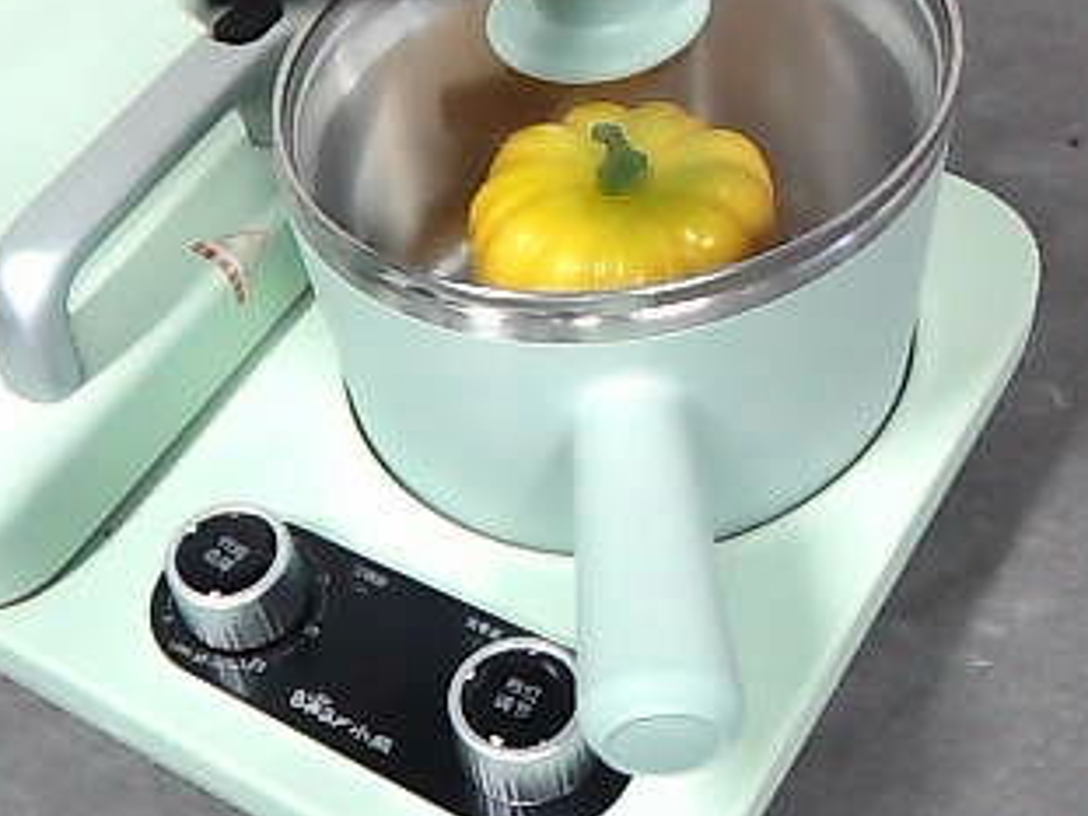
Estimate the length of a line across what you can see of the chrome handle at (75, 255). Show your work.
Physical size ≈ 11.3 cm
Endpoints: (0, 378), (211, 35)
Size in the image = √((211 - 0)² + (378 - 35)²) = 403 px
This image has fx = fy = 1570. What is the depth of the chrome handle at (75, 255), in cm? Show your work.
Depth = focal length · physical size / size in the image = 1570 · 11.3 / 403 = 44.0 cm
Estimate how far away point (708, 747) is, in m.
0.300
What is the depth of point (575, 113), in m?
0.425
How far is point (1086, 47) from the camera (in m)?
0.545
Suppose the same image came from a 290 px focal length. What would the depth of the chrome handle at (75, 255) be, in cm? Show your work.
Depth = focal length · physical size / size in the image = 290 · 11.3 / 403 = 8.1 cm
